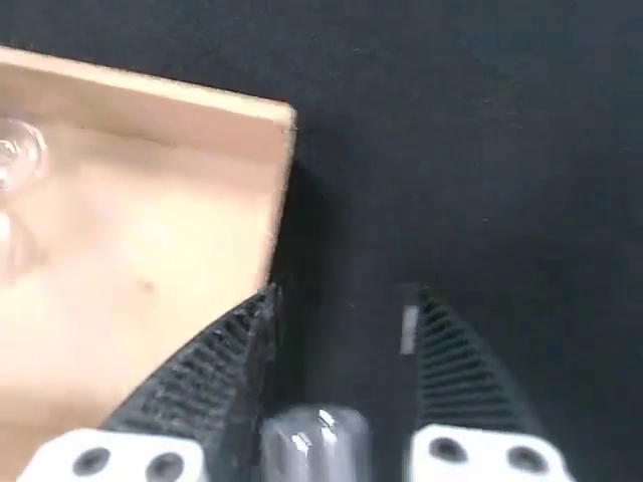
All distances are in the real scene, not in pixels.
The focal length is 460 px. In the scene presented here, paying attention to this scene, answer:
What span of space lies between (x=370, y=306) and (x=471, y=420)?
13.2cm

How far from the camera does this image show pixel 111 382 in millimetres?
202

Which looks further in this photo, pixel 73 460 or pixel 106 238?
pixel 106 238

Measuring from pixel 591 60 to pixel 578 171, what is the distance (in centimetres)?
5.8

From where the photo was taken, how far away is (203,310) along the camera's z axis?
0.208 m

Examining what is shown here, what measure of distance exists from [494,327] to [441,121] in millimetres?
103

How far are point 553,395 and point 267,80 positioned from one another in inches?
7.99

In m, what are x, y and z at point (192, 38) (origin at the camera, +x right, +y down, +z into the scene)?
(-0.060, -0.097, 0.225)

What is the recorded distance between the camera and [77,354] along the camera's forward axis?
0.204 meters

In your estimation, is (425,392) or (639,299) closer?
(425,392)

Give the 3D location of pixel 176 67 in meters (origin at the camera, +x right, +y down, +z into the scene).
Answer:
(-0.068, -0.082, 0.223)

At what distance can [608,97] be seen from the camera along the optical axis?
0.229 m

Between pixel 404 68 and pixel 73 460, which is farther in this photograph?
pixel 404 68

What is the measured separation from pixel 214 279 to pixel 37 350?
83mm

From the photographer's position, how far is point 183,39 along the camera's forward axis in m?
0.225

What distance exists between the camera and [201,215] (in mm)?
213

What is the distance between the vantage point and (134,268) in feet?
0.687

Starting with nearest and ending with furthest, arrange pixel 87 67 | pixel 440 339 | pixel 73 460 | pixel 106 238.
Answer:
pixel 73 460
pixel 440 339
pixel 87 67
pixel 106 238

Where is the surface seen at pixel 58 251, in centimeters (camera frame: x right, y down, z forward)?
(-11.7, 0.7, 20.9)

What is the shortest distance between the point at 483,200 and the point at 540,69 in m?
0.073

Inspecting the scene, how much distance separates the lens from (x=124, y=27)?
224 millimetres

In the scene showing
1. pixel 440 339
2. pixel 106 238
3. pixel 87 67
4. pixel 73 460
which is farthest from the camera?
pixel 106 238

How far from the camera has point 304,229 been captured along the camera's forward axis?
0.713 ft
